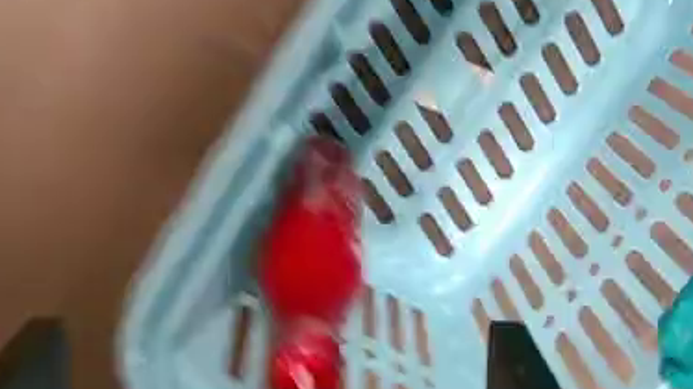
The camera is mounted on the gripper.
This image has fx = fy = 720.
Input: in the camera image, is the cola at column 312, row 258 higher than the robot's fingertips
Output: Yes.
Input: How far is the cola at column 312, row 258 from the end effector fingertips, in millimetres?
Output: ~170 mm.
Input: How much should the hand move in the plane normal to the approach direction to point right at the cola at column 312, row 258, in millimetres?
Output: Right by 2 mm, down by 42 mm.
